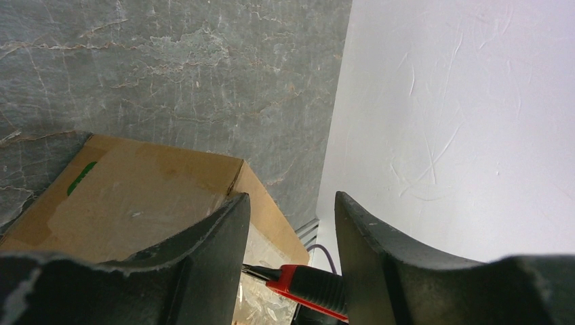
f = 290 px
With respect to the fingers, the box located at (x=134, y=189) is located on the left.
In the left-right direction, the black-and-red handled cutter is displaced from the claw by 0.8 cm to the right.
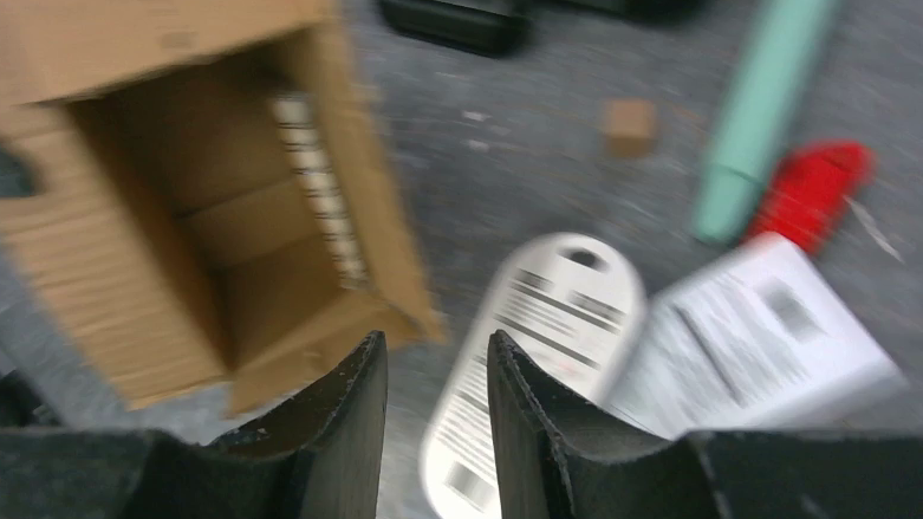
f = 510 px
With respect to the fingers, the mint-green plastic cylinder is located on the right.
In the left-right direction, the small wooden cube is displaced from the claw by 11.3 cm to the right.
